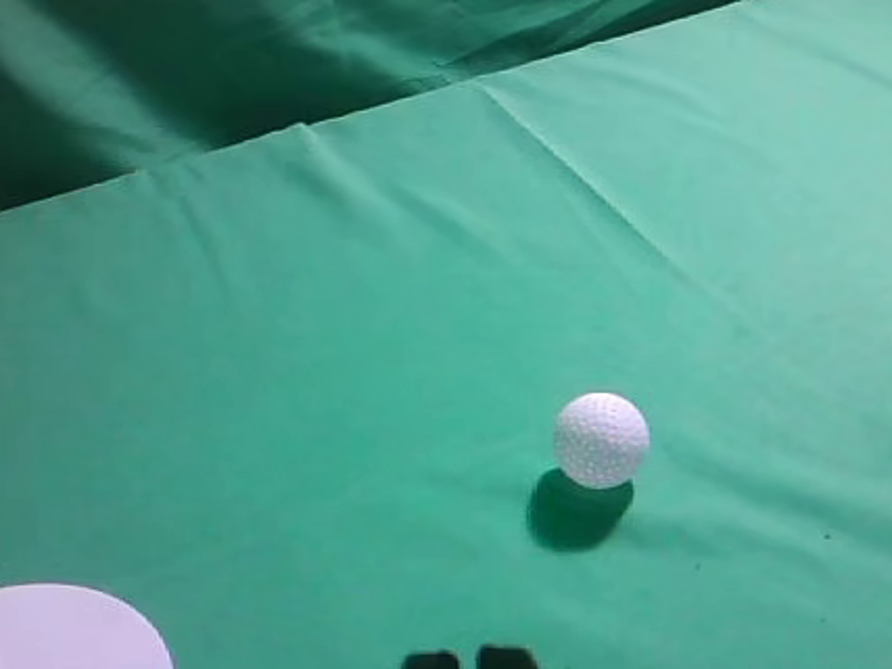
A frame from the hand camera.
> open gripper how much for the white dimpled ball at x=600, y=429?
3.7 cm
